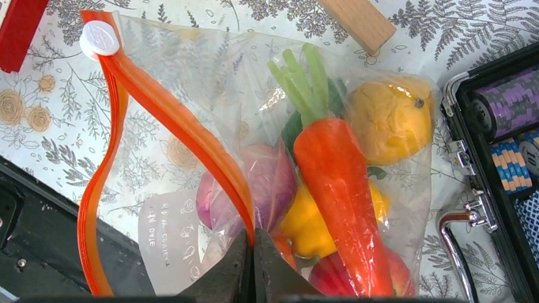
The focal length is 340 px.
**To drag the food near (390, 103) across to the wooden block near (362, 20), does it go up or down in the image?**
Up

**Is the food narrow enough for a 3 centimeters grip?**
No

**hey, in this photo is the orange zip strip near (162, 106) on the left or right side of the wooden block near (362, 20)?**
Left

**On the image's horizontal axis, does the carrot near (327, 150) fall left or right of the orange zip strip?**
Right

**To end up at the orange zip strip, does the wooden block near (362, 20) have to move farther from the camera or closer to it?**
Closer

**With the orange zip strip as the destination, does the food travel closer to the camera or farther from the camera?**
Closer

